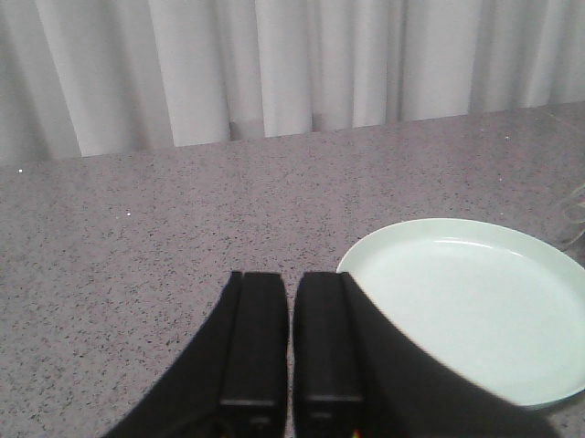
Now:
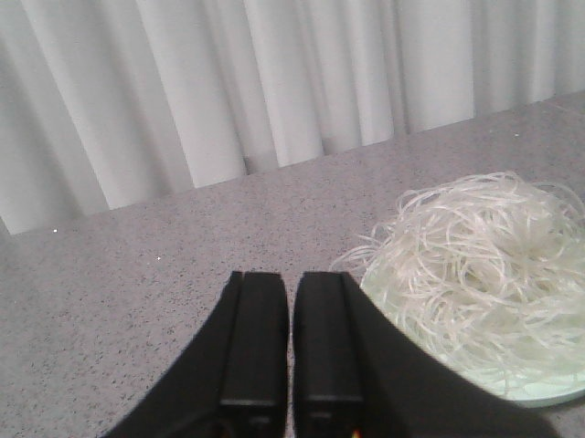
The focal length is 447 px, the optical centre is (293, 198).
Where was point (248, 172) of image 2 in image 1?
[232, 137]
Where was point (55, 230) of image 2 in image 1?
[20, 170]
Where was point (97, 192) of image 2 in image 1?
[70, 137]
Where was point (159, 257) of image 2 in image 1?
[129, 213]
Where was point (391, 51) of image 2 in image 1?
[396, 33]
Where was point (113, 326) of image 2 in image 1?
[73, 278]
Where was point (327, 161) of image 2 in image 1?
[315, 138]
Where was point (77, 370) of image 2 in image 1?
[29, 319]
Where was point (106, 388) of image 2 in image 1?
[59, 341]
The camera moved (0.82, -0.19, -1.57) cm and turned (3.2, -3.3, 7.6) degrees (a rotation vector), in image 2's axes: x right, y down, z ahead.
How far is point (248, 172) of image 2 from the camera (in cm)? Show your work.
In image 1: (232, 137)
Lens distortion: small
With the camera's turn undone = (232, 137) rotated by (-3.2, 3.3, -7.6) degrees = (252, 169)
Disparity in x = 252 - 248 = 4 px, too small to triangulate
Depth by eye: about 70.4 cm
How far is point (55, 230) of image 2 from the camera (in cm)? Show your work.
In image 1: (20, 170)
Lens distortion: small
With the camera's turn undone = (20, 170) rotated by (-3.2, 3.3, -7.6) degrees = (54, 229)
Disparity in x = 54 - 55 = -1 px, too small to triangulate
Depth by eye: about 63.6 cm
